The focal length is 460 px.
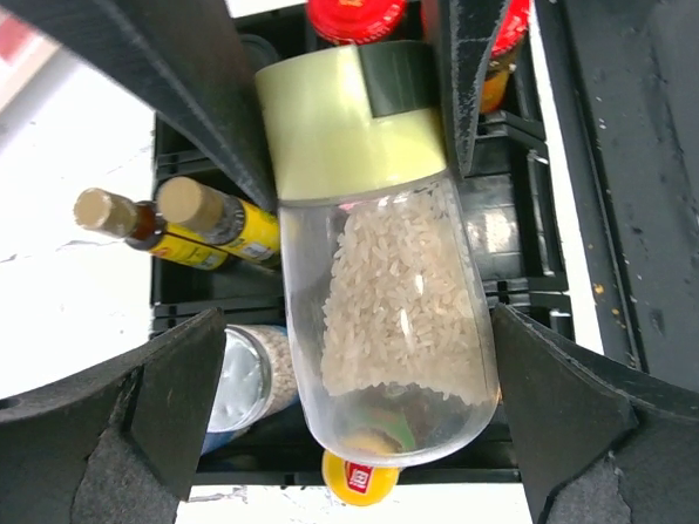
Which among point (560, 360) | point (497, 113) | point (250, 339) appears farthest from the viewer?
point (497, 113)

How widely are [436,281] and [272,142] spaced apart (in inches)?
2.18

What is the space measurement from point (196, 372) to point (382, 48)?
9.5cm

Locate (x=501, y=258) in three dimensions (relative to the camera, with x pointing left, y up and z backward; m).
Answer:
(-0.128, 0.003, -0.384)

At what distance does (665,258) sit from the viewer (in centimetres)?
35.8

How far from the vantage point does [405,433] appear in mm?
121

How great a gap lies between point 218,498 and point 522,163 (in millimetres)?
381

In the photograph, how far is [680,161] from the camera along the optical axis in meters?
0.366

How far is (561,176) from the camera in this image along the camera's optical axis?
15.32 inches

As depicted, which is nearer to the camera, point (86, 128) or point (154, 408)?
point (154, 408)

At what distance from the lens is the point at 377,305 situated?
115mm

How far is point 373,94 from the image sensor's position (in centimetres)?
10.4

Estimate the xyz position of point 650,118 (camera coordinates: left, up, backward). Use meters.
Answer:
(-0.254, 0.121, -0.377)

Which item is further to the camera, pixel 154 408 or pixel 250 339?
pixel 250 339

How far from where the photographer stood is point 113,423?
3.34 inches

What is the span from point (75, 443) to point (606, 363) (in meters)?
0.100

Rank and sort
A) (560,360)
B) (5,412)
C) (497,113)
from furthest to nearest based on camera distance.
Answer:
(497,113), (560,360), (5,412)

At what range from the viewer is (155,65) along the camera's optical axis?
83 mm

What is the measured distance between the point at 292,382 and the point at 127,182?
0.302 meters

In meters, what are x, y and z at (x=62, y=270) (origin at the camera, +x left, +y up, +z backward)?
(0.290, -0.008, -0.468)

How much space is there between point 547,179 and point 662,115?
0.125m

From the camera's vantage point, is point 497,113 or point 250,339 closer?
point 250,339

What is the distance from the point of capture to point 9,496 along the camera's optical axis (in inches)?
2.44
